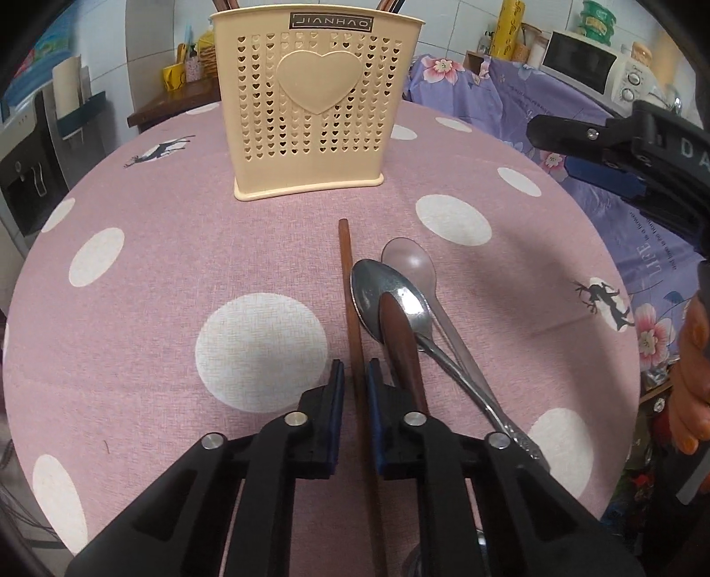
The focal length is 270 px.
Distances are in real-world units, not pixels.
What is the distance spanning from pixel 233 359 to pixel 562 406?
0.197m

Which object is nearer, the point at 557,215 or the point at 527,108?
the point at 557,215

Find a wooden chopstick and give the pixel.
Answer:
[347,275]

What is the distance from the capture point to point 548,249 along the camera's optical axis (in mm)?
216

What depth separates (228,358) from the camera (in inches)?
4.96

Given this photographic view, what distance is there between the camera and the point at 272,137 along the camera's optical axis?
0.168 metres

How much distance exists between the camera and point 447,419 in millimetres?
120

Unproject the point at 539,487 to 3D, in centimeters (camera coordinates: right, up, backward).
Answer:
(4.7, -4.8, -4.4)

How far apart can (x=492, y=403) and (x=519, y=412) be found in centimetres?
2.2

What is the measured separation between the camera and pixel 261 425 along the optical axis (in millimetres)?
109

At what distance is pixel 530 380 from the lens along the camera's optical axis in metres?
0.135

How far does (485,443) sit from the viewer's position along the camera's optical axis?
0.065m

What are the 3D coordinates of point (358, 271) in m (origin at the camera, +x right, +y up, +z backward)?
(0.001, 0.014, -0.143)

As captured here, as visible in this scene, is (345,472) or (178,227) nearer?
(345,472)

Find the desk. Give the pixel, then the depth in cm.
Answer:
[155, 266], 15.3 cm

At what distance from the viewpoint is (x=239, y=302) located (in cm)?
14.6

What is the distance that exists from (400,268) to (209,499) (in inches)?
5.68

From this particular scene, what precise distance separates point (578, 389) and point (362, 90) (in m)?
0.259
